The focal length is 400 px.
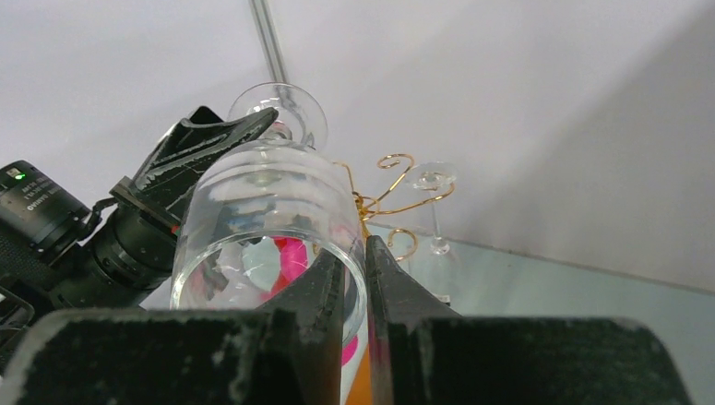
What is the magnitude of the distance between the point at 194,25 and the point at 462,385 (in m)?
0.932

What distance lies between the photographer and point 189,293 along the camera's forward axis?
132 mm

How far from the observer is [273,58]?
3.185ft

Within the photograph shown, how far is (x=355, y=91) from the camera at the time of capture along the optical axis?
0.909 m

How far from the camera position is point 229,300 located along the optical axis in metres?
0.149

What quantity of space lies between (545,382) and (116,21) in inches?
34.08

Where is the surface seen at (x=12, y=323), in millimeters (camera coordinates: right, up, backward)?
(-239, -84, -272)

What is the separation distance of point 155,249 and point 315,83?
0.778 m

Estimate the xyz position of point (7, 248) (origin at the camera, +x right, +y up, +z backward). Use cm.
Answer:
(-21.8, -2.9, -24.5)

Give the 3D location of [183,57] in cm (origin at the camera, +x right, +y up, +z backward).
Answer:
(-35.7, 29.7, -80.3)

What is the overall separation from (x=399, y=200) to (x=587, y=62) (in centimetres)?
50.7

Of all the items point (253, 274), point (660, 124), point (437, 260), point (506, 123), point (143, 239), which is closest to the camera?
point (253, 274)

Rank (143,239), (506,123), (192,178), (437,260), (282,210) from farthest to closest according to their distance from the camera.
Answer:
(437,260) → (506,123) → (143,239) → (192,178) → (282,210)

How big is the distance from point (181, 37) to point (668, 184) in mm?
935

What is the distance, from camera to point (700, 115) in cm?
58.6

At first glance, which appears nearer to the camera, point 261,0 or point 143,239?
point 143,239

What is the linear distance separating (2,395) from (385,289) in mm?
71

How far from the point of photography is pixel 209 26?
0.839 metres

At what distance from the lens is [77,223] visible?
0.264 meters

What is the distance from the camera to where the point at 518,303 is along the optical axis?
0.749 m

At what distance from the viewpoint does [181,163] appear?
8.13 inches

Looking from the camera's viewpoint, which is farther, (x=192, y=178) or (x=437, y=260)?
(x=437, y=260)

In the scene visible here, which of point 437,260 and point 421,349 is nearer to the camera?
point 421,349
